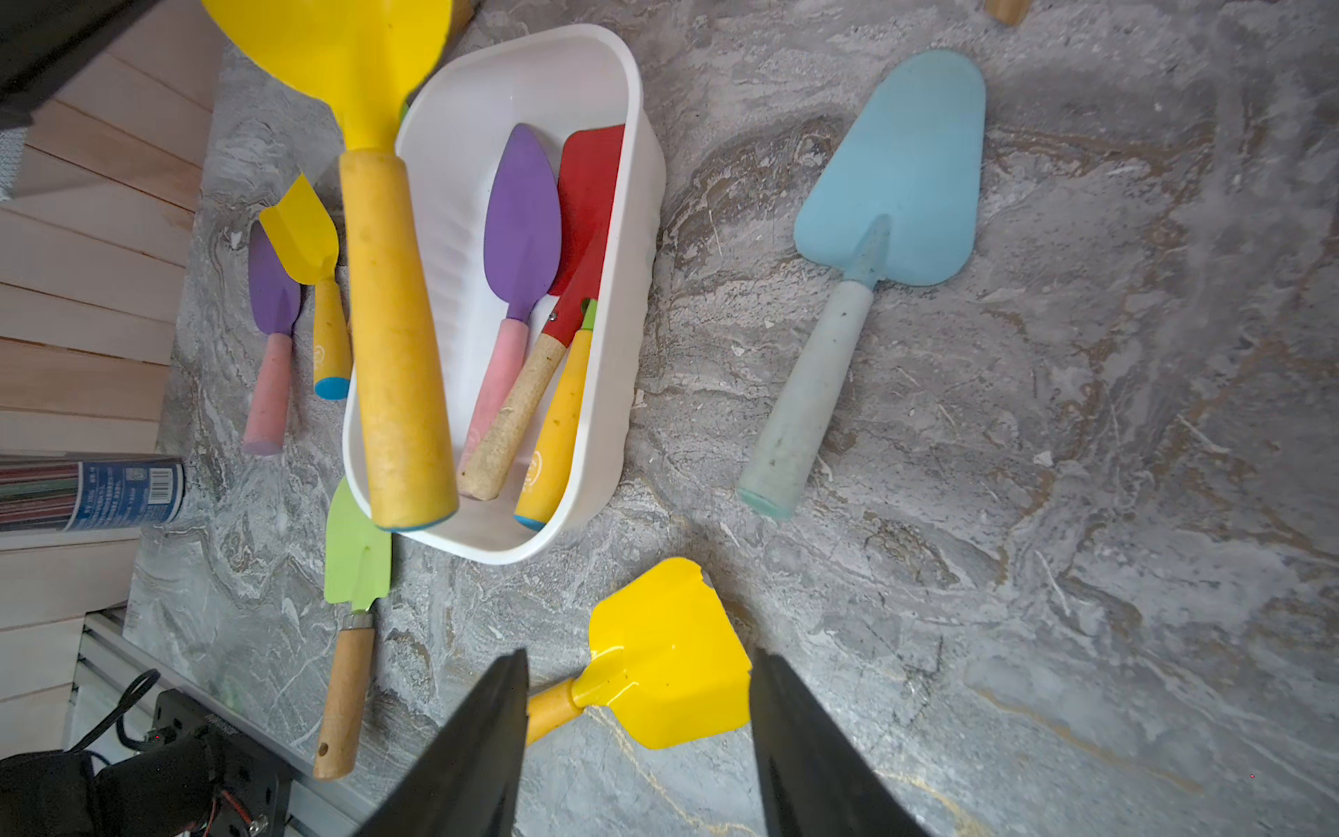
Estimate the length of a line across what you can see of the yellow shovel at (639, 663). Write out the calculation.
Actual size ≈ 7.8 cm
Endpoints: (637, 741), (642, 576)
Size in pixels = √((642 − 637)² + (741 − 576)²) = 165 px
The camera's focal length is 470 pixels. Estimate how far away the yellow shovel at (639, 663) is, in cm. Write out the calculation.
Depth = focal length × actual size ÷ size in pixels = 470 × 7.8 ÷ 165 = 22.2 cm
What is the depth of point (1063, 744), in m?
0.174
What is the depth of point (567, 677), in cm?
26.4
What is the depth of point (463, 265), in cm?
31.2
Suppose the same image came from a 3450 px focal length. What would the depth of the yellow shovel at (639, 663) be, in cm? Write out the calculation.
Depth = focal length × actual size ÷ size in pixels = 3450 × 7.8 ÷ 165 = 163.1 cm
